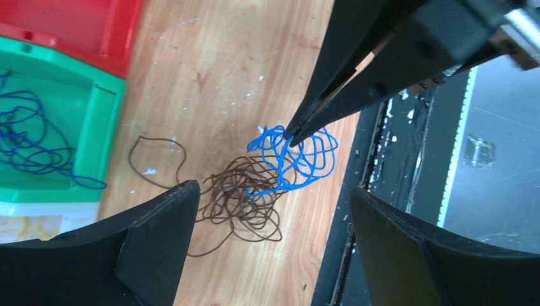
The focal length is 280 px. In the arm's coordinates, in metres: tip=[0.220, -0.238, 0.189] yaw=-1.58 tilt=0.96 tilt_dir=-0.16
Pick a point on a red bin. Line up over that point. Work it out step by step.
Red bin: pixel (85, 28)
Going straight down, the gripper lands at: (243, 181)
Offset right in the picture ≈ -0.172 m
Offset up in the picture ≈ 0.158 m
Picture right, in the arm's axes = (cos(yaw), sin(yaw)) = (cos(-1.58), sin(-1.58)) = (-0.009, -1.000)
Picture up, in the arm's axes = (-sin(yaw), cos(yaw)) = (1.000, -0.009)
Move = offset right · picture right + offset up · picture up = -0.172 · (-0.009, -1.000) + 0.158 · (1.000, -0.009) = (0.160, 0.171) m
Target = tip + move = (0.220, -0.238) + (0.160, 0.171) = (0.380, -0.067) m
Distance to move = √(0.160² + 0.171²) = 0.234 m
Already lined up (within 0.02 m)? 0.234 ≥ 0.02, so no
